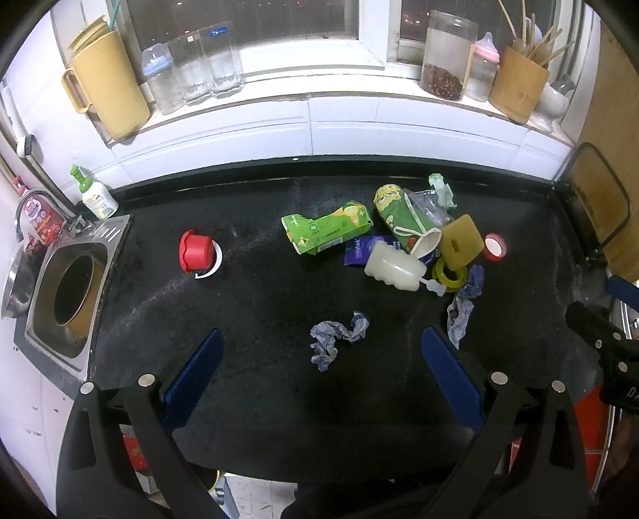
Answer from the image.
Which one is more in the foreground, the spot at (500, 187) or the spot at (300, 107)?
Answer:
the spot at (300, 107)
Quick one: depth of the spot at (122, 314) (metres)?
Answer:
I'd estimate 0.335 m.
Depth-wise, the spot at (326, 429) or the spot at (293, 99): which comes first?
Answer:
The spot at (326, 429) is nearer the lens.
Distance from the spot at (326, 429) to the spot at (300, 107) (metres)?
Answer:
Straight line: 0.473 m.
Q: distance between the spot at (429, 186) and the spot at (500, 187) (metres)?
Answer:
Just about 0.203 m.
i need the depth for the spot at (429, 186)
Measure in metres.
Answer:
The spot at (429, 186) sits about 0.441 m away.
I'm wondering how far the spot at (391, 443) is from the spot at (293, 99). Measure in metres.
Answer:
They're about 0.519 m apart.
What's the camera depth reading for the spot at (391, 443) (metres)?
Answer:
Around 0.239 m.
